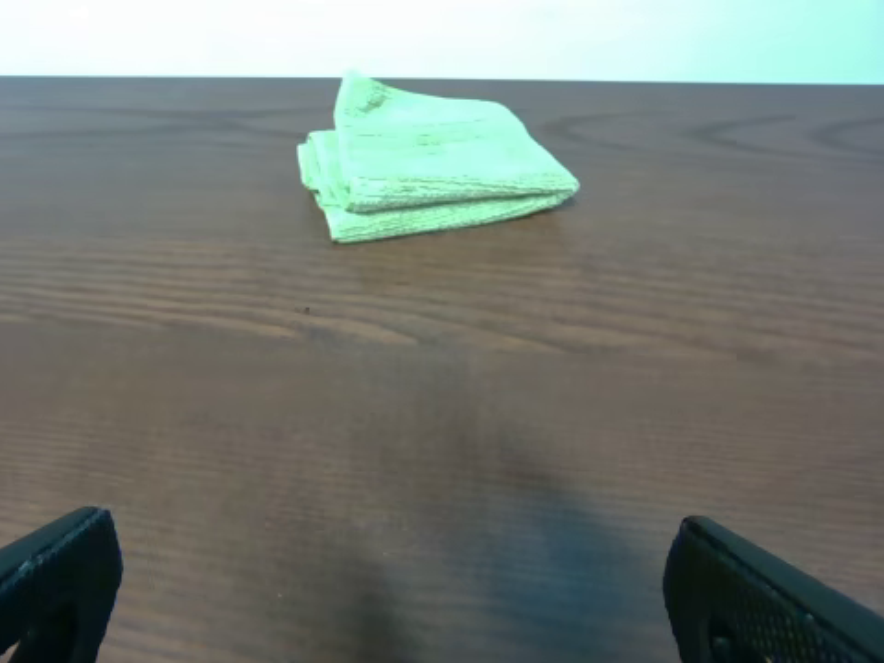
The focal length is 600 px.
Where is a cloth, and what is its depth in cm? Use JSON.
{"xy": [426, 164], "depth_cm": 37.3}
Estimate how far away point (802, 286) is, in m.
0.33
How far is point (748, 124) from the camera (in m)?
0.47
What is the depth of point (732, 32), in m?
0.52
